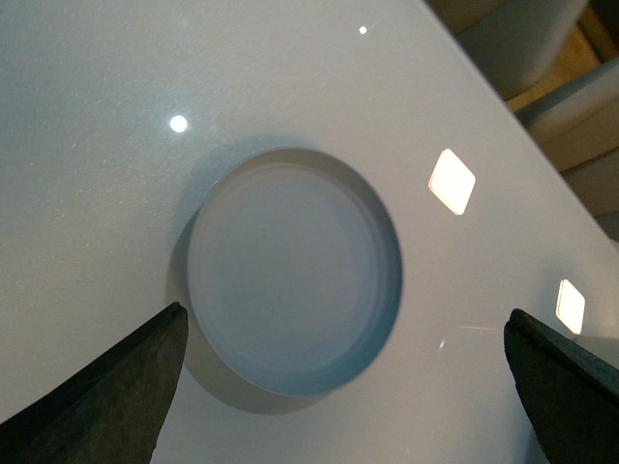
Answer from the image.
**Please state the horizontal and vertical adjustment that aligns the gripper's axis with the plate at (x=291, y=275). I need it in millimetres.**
23mm to the left / 123mm down

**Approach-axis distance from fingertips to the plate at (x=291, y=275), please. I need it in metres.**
0.19m

